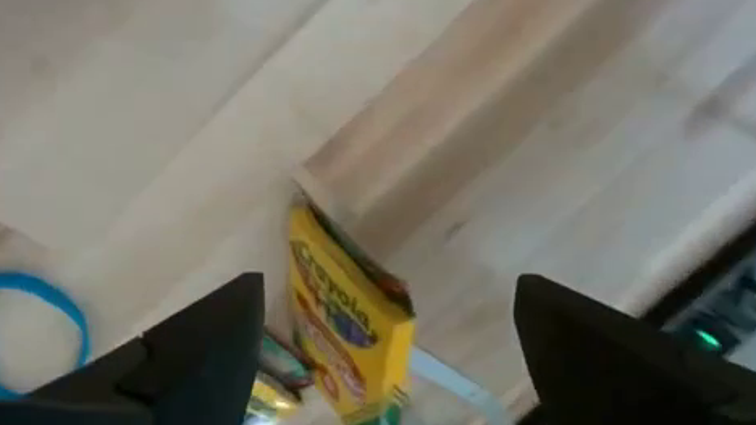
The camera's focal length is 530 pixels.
Input: Give the distance from the end effector fingertips to the yellow-green crayon box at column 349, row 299.
Output: 8.9 centimeters, roughly.
